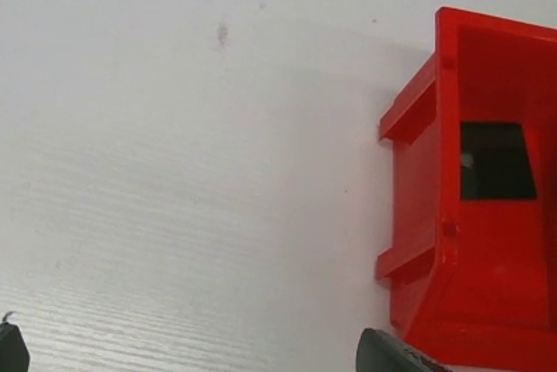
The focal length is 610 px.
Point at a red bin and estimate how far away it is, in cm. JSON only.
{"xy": [524, 267], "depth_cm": 36.3}
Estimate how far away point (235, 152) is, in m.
0.36
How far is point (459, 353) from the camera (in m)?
0.31
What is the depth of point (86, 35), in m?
0.37
